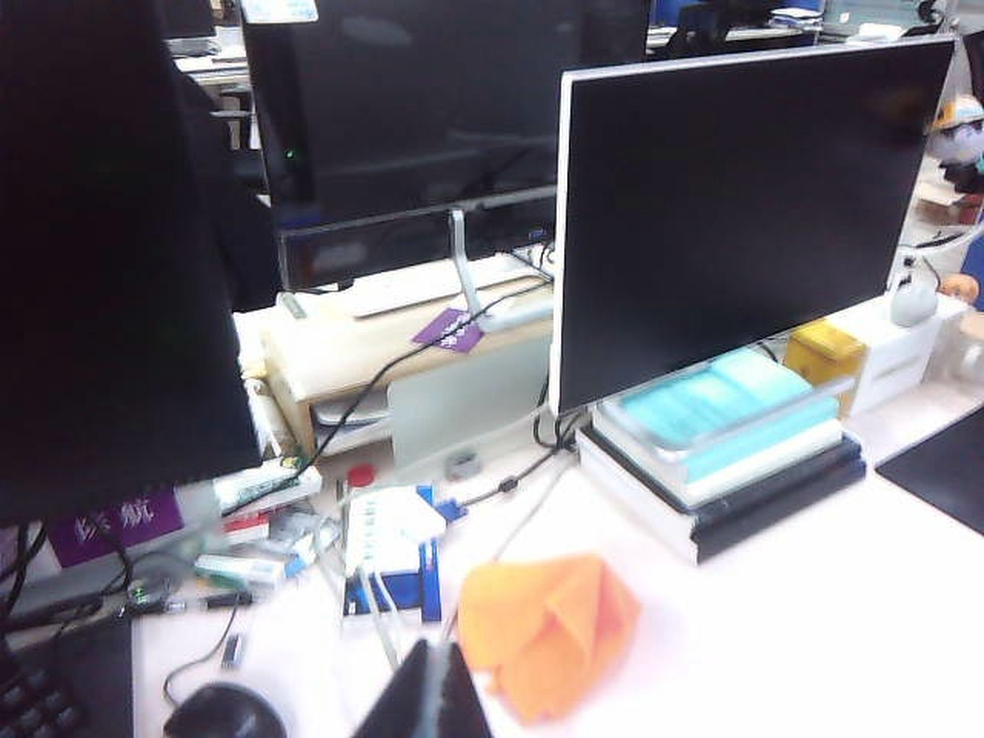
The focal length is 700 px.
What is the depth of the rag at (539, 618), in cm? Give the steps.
True size ≈ 15.2 cm
Edges: (487, 564), (601, 683)
Size in pixels = sqrt((601 - 487)^2 + (683 - 564)^2) = 165 px
Depth = focal length * true size / size in pixels = 700 * 15.2 / 165 = 64.5 cm
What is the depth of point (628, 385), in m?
0.736
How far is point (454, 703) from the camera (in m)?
0.080
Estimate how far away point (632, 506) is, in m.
0.830
